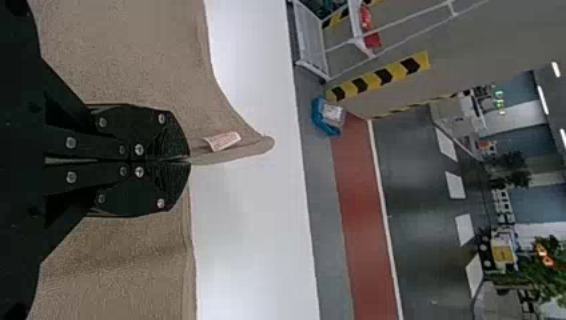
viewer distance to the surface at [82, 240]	9 inches
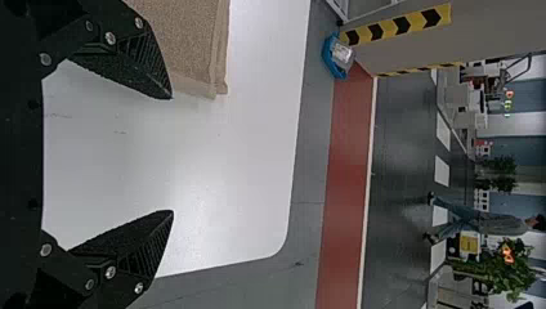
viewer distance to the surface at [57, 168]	8 inches
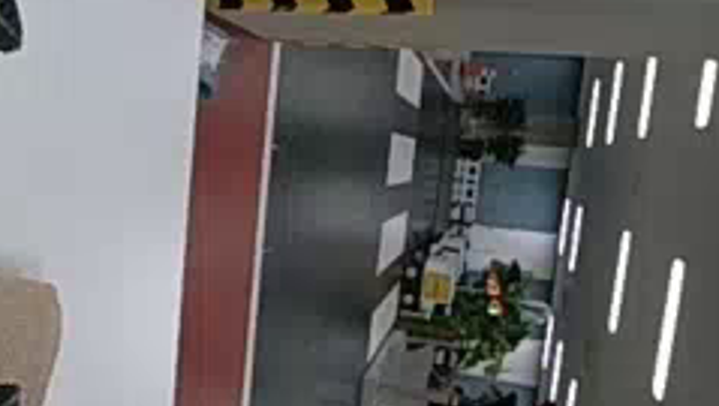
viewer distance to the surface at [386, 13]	83 inches
